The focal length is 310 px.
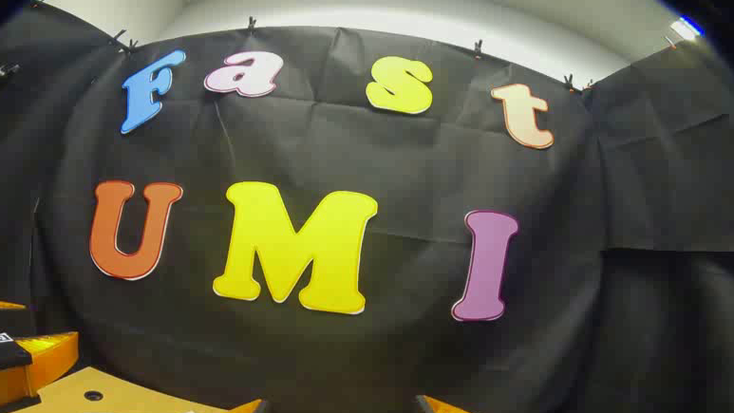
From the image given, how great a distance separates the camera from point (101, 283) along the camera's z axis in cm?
62.1

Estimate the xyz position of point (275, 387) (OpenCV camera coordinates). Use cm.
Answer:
(-22.4, 50.0, 60.9)

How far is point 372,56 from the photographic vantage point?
91.6 cm

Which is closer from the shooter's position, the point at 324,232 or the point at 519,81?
the point at 324,232

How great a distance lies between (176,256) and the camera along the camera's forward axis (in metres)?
0.670

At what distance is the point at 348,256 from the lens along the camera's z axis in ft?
2.327

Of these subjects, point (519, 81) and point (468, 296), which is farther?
point (519, 81)

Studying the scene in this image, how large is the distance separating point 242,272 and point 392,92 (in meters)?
0.714

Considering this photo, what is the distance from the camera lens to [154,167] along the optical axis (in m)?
0.732

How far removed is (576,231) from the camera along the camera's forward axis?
0.788m

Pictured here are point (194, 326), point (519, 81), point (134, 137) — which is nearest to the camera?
point (194, 326)

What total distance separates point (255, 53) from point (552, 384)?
1519 mm

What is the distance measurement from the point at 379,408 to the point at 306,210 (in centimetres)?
61.5

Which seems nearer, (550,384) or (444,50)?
(550,384)

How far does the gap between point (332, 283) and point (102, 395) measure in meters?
0.699

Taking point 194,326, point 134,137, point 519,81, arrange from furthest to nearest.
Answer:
point 519,81 → point 134,137 → point 194,326

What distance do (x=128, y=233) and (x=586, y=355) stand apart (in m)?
1.428

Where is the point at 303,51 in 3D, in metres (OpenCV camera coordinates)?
(-0.193, -0.603, 0.897)

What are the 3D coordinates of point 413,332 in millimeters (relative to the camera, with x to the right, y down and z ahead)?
(119, 342, 680)

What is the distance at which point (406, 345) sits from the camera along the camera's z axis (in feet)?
2.205

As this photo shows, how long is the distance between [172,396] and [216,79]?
3.583ft

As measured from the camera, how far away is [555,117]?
90.5 cm

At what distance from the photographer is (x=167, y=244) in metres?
0.677
